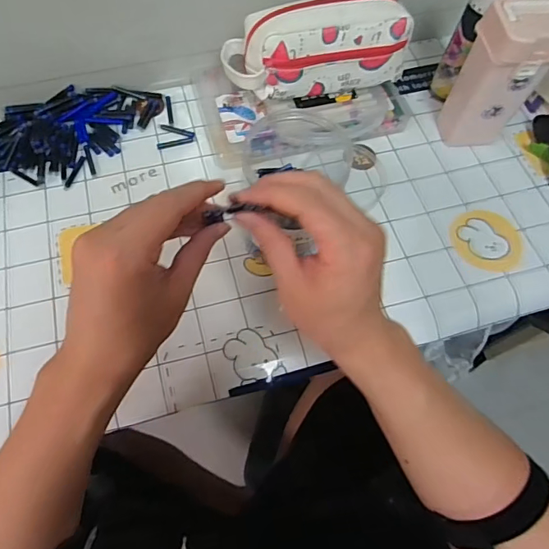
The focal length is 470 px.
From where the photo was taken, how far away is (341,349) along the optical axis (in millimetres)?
338

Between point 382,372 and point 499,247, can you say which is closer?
point 382,372

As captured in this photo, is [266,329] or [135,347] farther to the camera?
[266,329]

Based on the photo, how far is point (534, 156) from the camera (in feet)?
1.995

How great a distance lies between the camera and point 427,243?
552 mm

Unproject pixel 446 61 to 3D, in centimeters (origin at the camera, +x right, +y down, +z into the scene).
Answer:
(22.3, -27.7, 59.7)

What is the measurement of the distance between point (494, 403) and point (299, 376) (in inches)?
49.95

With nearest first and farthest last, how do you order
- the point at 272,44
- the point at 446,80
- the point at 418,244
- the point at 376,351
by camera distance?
the point at 376,351 → the point at 272,44 → the point at 418,244 → the point at 446,80

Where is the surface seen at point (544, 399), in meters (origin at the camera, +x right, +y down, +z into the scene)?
(0.809, 0.369, 1.502)

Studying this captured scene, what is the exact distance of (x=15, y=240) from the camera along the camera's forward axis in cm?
51.2

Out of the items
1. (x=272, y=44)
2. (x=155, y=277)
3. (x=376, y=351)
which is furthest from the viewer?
(x=272, y=44)

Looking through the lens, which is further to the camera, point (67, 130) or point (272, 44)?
point (67, 130)

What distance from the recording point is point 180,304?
0.318 meters

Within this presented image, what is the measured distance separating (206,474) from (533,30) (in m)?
0.822

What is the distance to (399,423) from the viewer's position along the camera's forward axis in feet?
1.167

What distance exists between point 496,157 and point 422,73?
0.550 ft

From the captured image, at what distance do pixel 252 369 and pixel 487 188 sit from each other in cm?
37.1

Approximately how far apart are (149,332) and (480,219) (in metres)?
0.438

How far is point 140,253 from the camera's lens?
0.879 ft

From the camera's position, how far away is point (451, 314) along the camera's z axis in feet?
1.720

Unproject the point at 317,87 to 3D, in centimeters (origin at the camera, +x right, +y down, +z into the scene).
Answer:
(5.1, -22.3, 53.9)

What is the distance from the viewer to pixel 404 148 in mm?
604

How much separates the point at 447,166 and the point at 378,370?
36.2 centimetres
